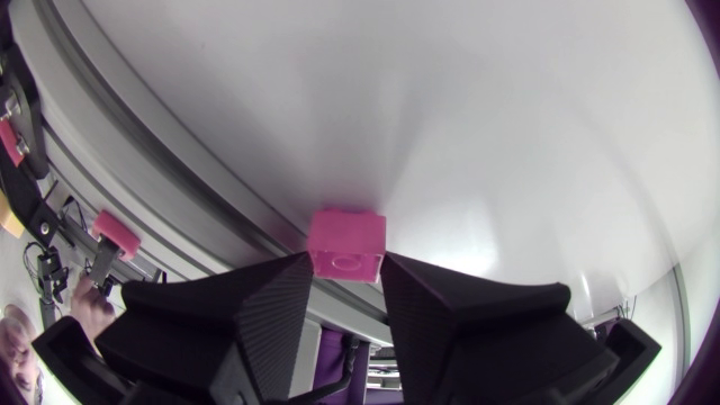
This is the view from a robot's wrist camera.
Question: For the log: distance between the surface at (x=324, y=56) and the pink duplo brick @ (x=347, y=241)?
Answer: Roughly 6.5 cm.

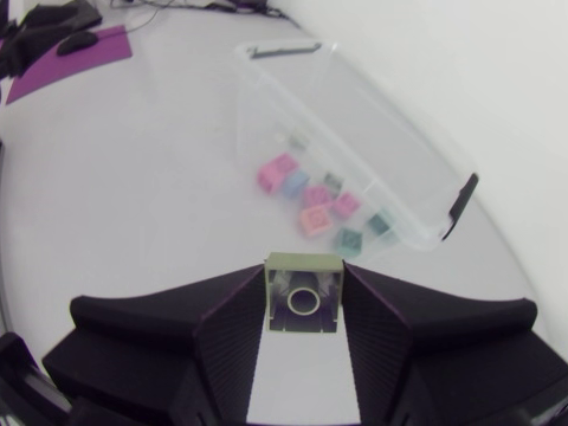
Question: For the log: distance between the surface at (x=114, y=201) and the surface at (x=322, y=130)?
Answer: Roughly 28.0 cm.

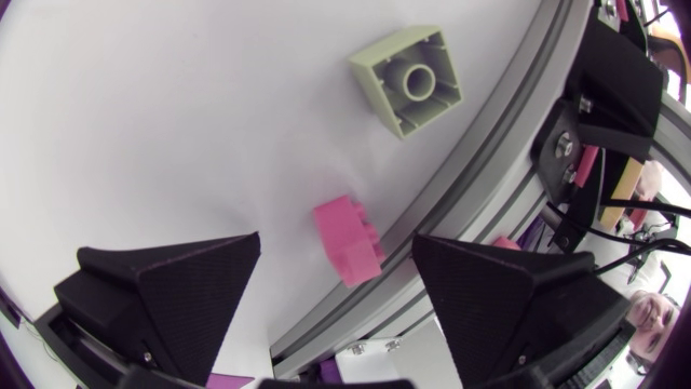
Question: For the log: distance between the surface at (x=391, y=72) and the pink brick @ (x=348, y=240)?
Answer: Roughly 6.8 cm.

